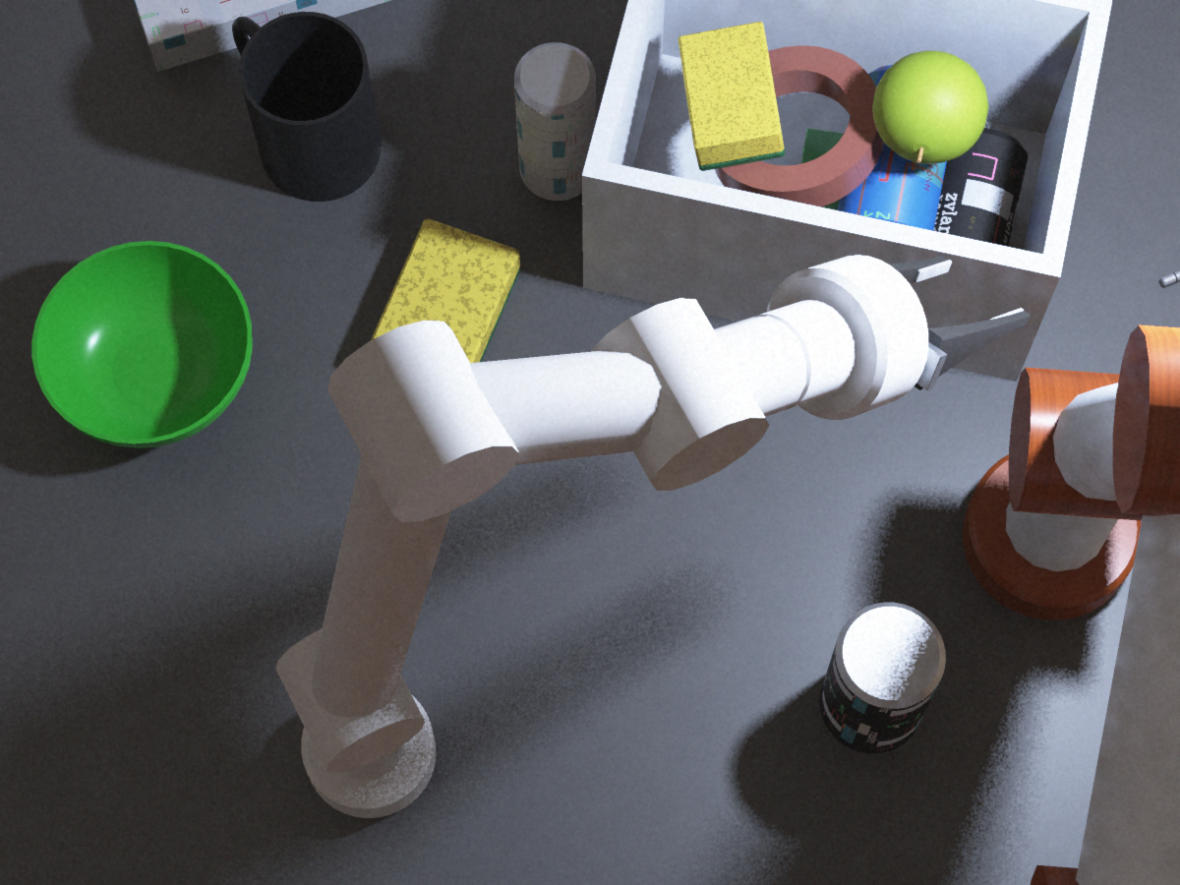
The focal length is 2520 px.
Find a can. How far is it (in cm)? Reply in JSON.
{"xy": [555, 119], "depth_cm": 162.7}
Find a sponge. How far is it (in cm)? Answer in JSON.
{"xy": [731, 96], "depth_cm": 160.7}
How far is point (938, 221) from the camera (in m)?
1.671
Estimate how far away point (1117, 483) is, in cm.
115.9
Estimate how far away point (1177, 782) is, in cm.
116.8
